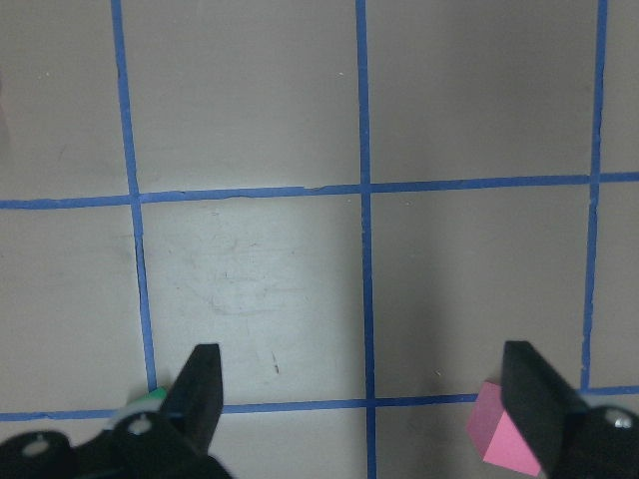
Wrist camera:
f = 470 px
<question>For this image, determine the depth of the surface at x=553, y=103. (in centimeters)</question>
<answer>47.4</answer>
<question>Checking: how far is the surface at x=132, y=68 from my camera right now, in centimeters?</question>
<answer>46.2</answer>
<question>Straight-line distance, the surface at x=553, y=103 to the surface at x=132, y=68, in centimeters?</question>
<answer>42.4</answer>
